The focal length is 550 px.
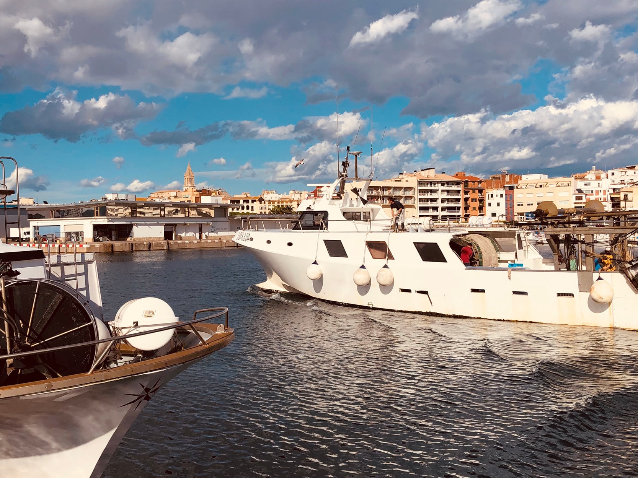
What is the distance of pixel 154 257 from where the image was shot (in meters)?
61.0

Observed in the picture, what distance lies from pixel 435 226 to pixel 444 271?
6172 millimetres

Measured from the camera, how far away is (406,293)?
21787 millimetres

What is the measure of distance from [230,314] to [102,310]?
46.1 feet

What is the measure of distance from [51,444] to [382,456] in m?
5.17

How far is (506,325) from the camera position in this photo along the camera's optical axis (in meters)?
19.5

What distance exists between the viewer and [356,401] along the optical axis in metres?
12.2

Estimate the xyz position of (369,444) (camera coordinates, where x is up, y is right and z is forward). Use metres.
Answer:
(-3.72, 0.91, 9.97)

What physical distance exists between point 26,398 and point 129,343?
136cm

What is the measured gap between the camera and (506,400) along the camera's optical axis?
39.6 feet

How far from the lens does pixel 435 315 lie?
21.3m

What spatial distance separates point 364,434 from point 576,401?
498cm

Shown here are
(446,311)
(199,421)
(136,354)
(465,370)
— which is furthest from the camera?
(446,311)

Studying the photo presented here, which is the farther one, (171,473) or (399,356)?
(399,356)

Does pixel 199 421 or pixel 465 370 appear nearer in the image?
pixel 199 421

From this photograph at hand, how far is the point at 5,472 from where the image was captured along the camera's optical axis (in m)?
7.48

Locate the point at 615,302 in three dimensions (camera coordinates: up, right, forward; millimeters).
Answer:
(-2125, 9932, 18225)

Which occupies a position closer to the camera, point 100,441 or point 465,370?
point 100,441

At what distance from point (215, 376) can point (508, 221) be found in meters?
14.5

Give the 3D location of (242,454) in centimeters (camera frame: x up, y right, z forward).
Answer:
(-374, -132, 963)

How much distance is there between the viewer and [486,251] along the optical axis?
70.2 ft

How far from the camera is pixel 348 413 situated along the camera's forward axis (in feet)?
37.5

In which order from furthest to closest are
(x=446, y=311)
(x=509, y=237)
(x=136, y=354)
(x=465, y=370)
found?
1. (x=509, y=237)
2. (x=446, y=311)
3. (x=465, y=370)
4. (x=136, y=354)
